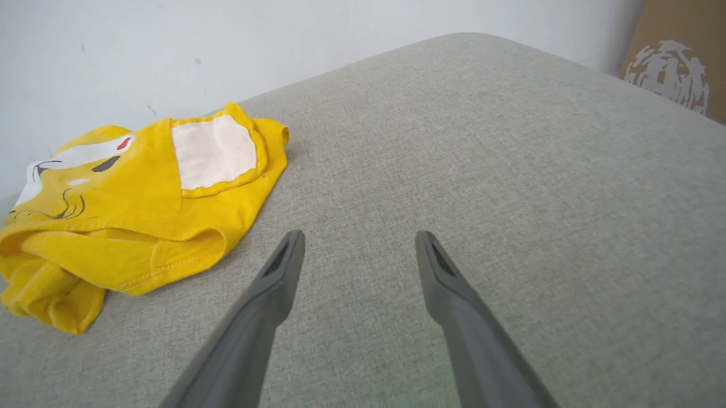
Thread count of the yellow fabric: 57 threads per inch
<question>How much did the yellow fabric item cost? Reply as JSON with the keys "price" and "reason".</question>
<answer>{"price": null, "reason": "The price can't be told from the photo."}</answer>
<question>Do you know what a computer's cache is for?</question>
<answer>A cache keeps frequently used data close at hand so it can be accessed faster.</answer>
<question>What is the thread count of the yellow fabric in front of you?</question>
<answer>57 threads per inch</answer>
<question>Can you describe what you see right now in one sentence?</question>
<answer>A crumpled yellow piece of fabric with a printed face and a pale patch lies on a grey surface near a white wall, with part of a brown box at the upper right and two dark gripper fingers in front.</answer>
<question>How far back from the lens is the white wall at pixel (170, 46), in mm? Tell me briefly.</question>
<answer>Around 455 mm.</answer>
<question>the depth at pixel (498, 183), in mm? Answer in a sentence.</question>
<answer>I'd estimate 167 mm.</answer>
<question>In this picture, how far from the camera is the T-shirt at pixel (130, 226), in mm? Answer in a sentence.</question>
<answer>The T-shirt at pixel (130, 226) sits about 169 mm away.</answer>
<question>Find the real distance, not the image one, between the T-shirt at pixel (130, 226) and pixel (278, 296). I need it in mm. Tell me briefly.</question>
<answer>Estimated: 149 mm.</answer>
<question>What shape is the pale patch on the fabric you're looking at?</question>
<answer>It is roughly square.</answer>
